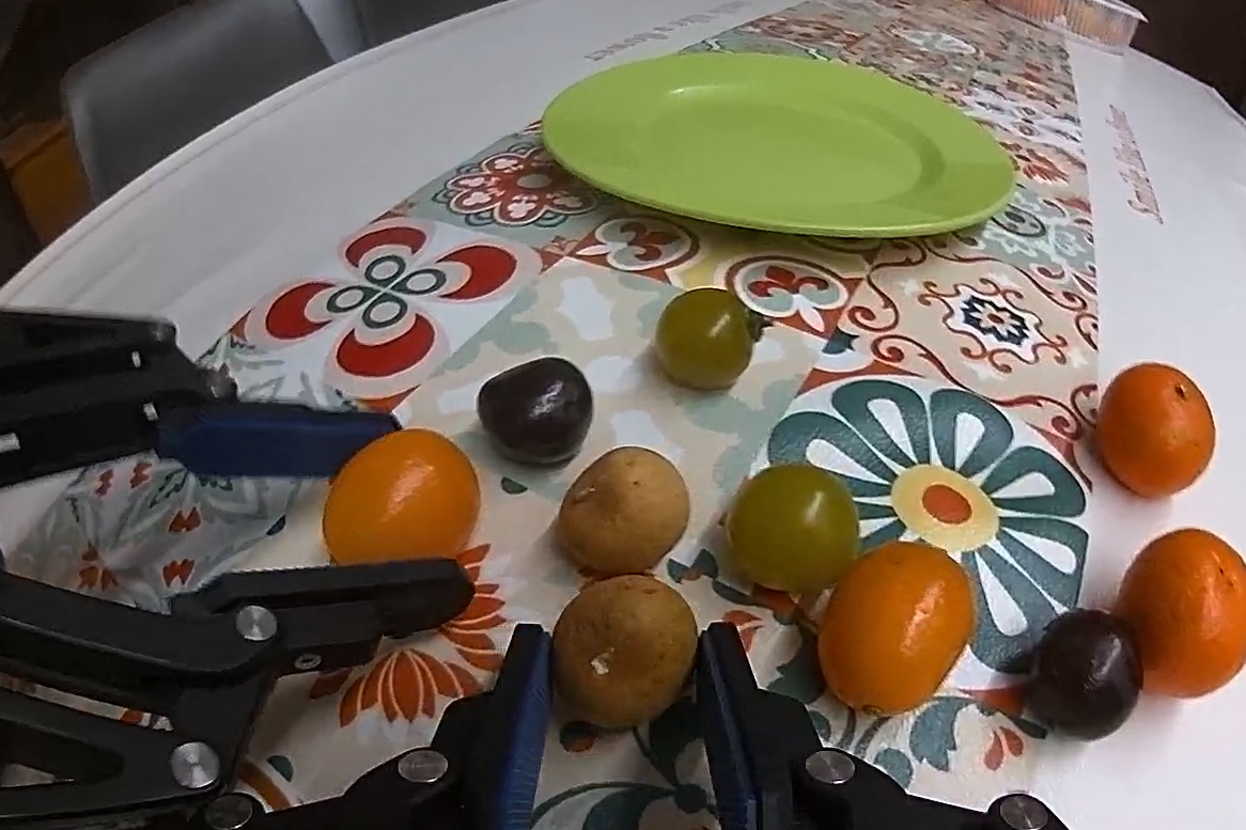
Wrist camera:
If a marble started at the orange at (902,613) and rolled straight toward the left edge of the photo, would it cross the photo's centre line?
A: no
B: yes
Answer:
B
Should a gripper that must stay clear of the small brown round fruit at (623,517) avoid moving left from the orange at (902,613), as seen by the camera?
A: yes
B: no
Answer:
A
